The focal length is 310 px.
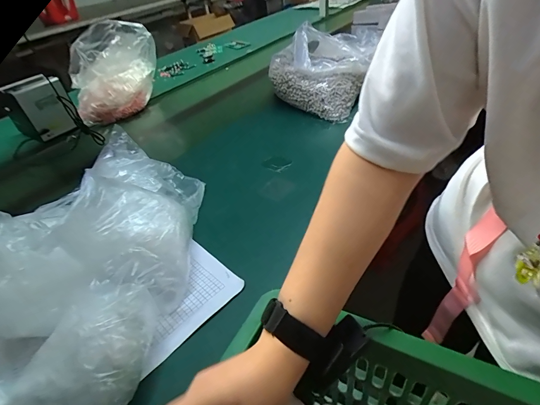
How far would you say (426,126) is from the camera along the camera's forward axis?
239 mm

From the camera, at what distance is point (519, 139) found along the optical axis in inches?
8.40

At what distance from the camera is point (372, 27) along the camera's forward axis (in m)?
1.074

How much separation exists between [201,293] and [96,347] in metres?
0.156

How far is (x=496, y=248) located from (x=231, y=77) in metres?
1.170

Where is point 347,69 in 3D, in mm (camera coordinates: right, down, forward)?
(201, -348, 821)

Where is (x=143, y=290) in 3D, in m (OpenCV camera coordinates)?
(-0.143, 0.100, 0.356)

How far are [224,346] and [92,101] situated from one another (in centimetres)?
84.3

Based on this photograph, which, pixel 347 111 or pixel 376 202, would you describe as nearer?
pixel 376 202

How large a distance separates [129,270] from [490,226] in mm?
411

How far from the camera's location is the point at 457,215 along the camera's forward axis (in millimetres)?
437

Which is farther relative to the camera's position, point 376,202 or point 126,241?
point 126,241

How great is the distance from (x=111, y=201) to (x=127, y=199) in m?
0.020

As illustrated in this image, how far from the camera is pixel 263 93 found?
3.434ft

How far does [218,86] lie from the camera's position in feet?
3.973

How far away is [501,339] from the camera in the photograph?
374 millimetres

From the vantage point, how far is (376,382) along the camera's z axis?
1.150 ft

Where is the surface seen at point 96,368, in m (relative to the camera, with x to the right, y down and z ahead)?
(-0.167, 0.160, 0.303)

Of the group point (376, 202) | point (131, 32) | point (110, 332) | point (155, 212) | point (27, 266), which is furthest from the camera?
point (131, 32)

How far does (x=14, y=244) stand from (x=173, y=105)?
0.822 metres

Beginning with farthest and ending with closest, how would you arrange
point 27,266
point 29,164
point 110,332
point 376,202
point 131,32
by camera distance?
point 131,32, point 29,164, point 27,266, point 110,332, point 376,202

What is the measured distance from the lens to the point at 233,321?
1.402ft

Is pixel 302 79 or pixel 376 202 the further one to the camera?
pixel 302 79
